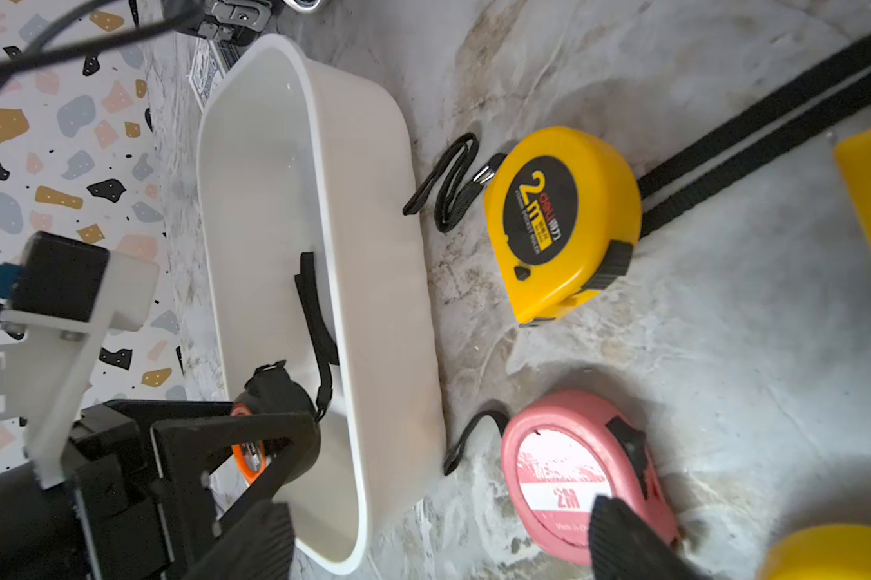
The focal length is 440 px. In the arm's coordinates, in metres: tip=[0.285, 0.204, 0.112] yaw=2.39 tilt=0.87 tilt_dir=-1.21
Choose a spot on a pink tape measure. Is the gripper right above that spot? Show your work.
Pink tape measure: pixel (577, 455)
Going straight down, the gripper lands at: (637, 397)
Offset right in the picture ≈ -0.012 m
Offset up in the picture ≈ -0.019 m
Picture right, in the arm's axes = (cos(yaw), sin(yaw)) = (cos(2.39), sin(2.39)) = (-0.731, 0.683)
Picture up, in the arm's axes = (-sin(yaw), cos(yaw)) = (-0.683, -0.731)
Move = offset right * picture right + offset up * picture up = -0.012 * (-0.731, 0.683) + (-0.019) * (-0.683, -0.731) = (0.022, 0.006) m
Target = tip + move = (0.285, 0.204) + (0.022, 0.006) = (0.307, 0.210) m
Distance to move = sqrt(0.022^2 + 0.006^2) = 0.023 m
Lined up (within 0.02 m)? 0.023 >= 0.02, so no
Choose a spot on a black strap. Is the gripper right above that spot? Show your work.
Black strap: pixel (448, 463)
Going straight down, the gripper lands at: (637, 397)
Offset right in the picture ≈ -0.093 m
Offset up in the picture ≈ -0.060 m
Picture right, in the arm's axes = (cos(yaw), sin(yaw)) = (cos(2.39), sin(2.39)) = (-0.731, 0.683)
Picture up, in the arm's axes = (-sin(yaw), cos(yaw)) = (-0.683, -0.731)
Move = offset right * picture right + offset up * picture up = -0.093 * (-0.731, 0.683) + (-0.060) * (-0.683, -0.731) = (0.109, -0.020) m
Target = tip + move = (0.285, 0.204) + (0.109, -0.020) = (0.394, 0.184) m
Distance to move = sqrt(0.109^2 + (-0.020)^2) = 0.111 m
Lined up (within 0.02 m)? 0.111 >= 0.02, so no
